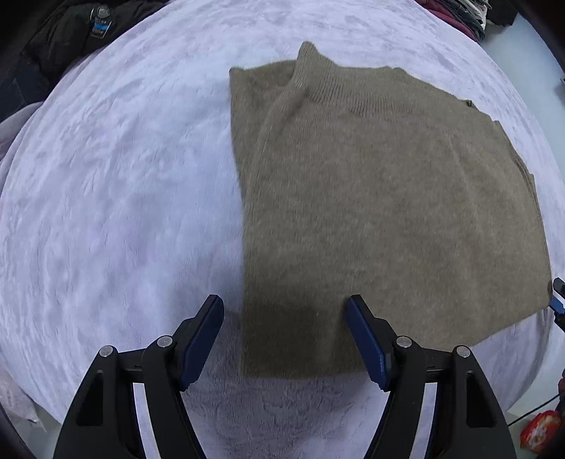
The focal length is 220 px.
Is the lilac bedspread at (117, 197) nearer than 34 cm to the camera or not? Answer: yes
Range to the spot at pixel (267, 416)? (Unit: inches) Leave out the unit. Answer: 5
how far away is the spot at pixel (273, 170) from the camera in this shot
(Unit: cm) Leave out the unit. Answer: 13
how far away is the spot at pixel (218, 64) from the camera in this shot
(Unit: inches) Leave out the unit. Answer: 7
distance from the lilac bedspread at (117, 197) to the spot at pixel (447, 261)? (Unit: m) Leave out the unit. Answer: 0.26
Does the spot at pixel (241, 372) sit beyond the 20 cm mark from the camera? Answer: no
